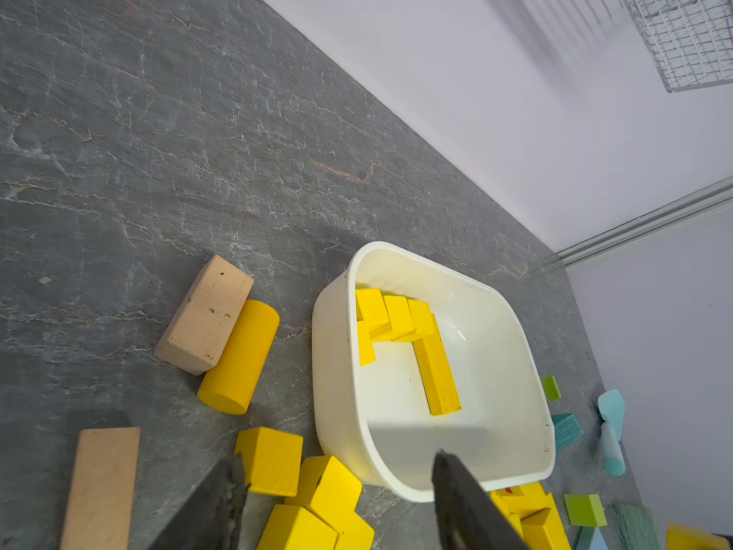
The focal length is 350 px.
(1) Not the pixel distance, the real one: how far is point x=277, y=445 from point x=328, y=338? A rough figure will do.
Solution: Just about 7 cm.
(2) Not the pixel distance, the real one: how far is point x=601, y=32 from the yellow cubes at x=295, y=546? A rough figure will do.
Solution: Just about 66 cm.
(3) Not the pixel distance, the real one: how far is point x=597, y=32 from the yellow cylinder at x=241, y=357? A rough figure will do.
Solution: Just about 62 cm.
(4) Not the pixel distance, the real one: how far is point x=284, y=67 from point x=382, y=33? A rough figure will do.
Solution: Just about 17 cm.
(5) How do the yellow cubes at x=295, y=546 and point x=385, y=248 compare, which is closer to the camera?
Solution: The yellow cubes at x=295, y=546, it seems.
(6) Could you estimate how far the yellow cylinder at x=241, y=357 is from the camera? A rough figure will do.
Solution: It's roughly 20 cm from the lens.
